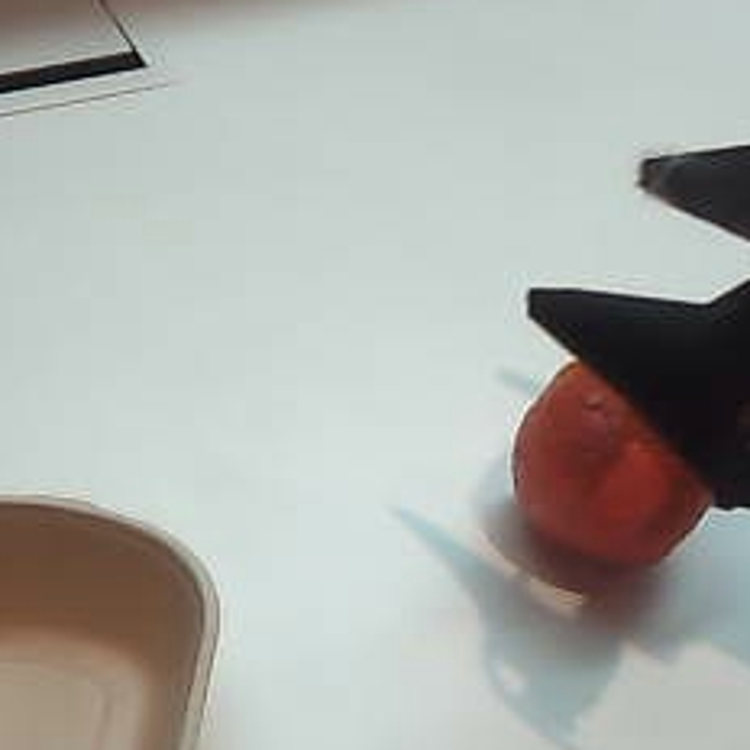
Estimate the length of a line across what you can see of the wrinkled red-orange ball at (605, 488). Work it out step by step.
Real size ≈ 6.8 cm
Edge pixels: (527, 411), (667, 550)
Apparent size = √((667 - 527)² + (550 - 411)²) = 197 px
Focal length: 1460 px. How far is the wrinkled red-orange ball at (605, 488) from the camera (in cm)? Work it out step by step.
Depth = focal length · real size / apparent size = 1460 · 6.8 / 197 = 50.4 cm
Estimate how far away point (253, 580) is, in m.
0.521
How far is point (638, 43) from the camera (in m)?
0.763
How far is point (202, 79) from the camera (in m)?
0.701
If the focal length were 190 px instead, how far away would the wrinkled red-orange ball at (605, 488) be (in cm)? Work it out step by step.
Depth = focal length · real size / apparent size = 190 · 6.8 / 197 = 6.6 cm
